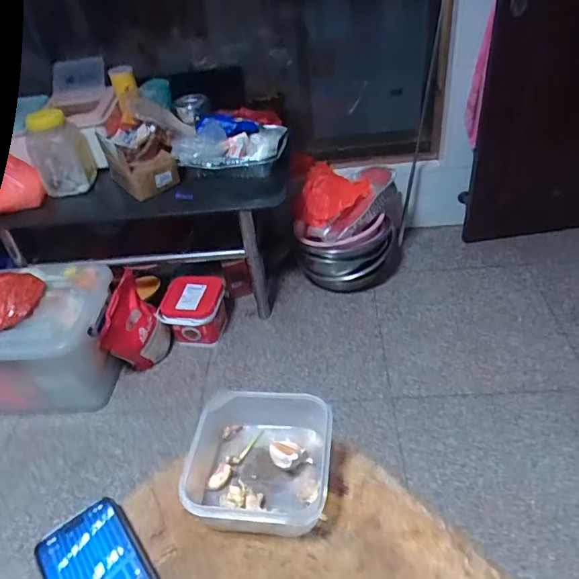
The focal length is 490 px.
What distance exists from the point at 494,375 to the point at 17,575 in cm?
137.4

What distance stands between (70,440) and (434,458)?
1.096m

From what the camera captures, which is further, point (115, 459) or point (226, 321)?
point (226, 321)

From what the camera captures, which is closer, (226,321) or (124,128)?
(124,128)

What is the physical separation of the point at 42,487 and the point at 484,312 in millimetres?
1469

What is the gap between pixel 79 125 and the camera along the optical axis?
1561mm

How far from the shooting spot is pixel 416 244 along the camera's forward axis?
6.174 ft

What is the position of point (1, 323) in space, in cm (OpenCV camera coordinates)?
(-82.3, 9.7, 139.5)

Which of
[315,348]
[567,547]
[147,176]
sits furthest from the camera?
[315,348]

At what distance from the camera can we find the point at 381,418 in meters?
1.443

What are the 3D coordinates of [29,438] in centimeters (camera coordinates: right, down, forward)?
(-81.8, 47.0, 153.7)

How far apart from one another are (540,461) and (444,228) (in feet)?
3.128

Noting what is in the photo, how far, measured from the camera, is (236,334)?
5.531ft

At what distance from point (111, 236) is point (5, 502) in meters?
0.962

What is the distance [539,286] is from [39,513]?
66.69 inches

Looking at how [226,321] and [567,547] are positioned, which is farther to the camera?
[226,321]

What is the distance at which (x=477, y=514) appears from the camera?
47.82 inches

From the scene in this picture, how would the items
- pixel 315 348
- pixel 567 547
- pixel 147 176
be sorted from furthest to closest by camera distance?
pixel 315 348 → pixel 147 176 → pixel 567 547

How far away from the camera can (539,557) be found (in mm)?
1121

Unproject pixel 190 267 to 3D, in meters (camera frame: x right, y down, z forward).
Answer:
(-0.334, -0.074, 1.648)

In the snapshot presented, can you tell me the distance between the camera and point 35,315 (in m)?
1.431

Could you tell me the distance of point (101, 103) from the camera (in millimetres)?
1659

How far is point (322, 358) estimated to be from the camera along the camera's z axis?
1.643 meters
